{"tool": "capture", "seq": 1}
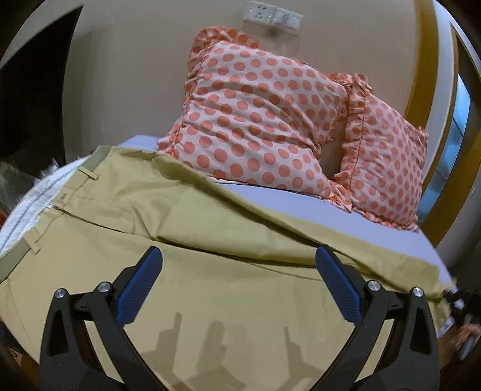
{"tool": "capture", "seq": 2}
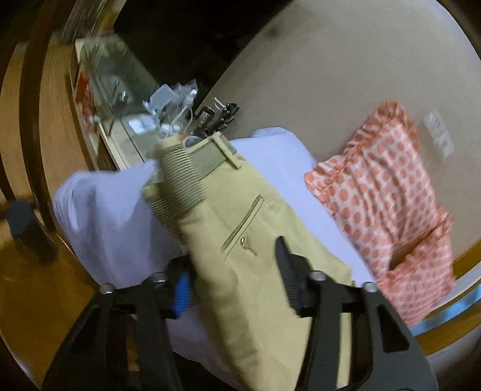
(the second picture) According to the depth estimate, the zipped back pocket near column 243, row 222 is 0.183 m from the camera.
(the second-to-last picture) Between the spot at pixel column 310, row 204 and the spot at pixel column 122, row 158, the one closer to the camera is the spot at pixel column 122, row 158.
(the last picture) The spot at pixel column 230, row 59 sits 0.446 m from the camera.
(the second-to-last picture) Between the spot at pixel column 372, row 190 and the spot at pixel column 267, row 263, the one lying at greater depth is the spot at pixel column 372, row 190.
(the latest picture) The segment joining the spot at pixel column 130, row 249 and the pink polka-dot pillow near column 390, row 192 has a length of 0.615 m.
